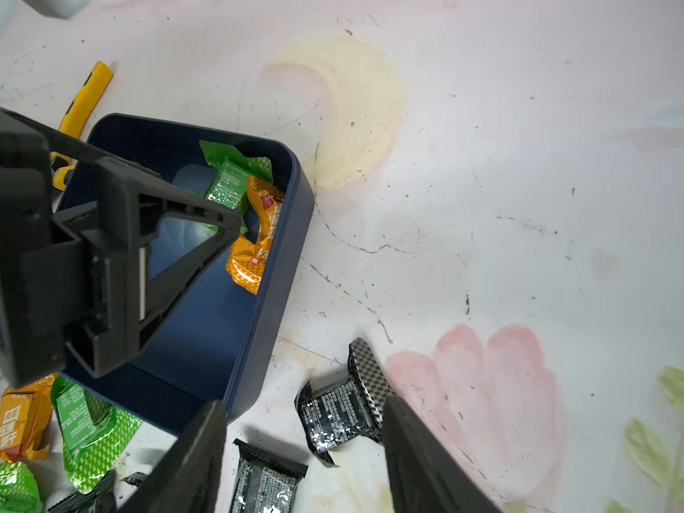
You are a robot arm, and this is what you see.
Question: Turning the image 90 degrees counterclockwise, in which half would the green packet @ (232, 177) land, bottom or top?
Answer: bottom

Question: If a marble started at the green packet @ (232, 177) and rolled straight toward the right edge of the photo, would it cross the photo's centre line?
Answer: yes

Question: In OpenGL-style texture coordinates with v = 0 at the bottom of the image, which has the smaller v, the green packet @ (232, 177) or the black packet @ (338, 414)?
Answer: the black packet

